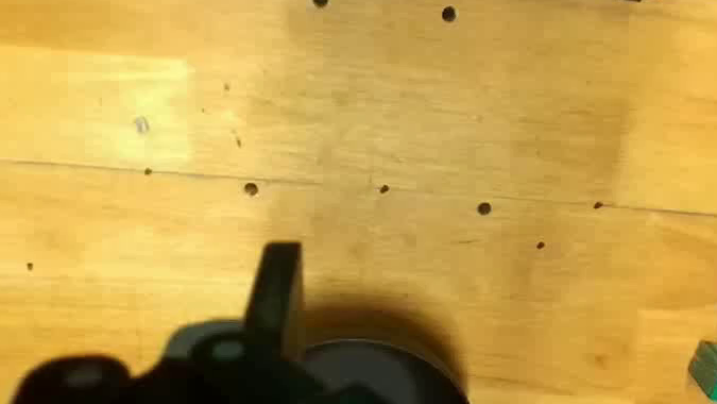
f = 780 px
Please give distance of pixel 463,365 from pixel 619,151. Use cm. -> 18.5 cm.
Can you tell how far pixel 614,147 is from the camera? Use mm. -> 510 mm.
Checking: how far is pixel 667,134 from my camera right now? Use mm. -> 507 mm.
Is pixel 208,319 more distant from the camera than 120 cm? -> No.
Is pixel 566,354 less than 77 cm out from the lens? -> Yes.
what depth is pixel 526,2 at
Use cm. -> 48.9 cm.
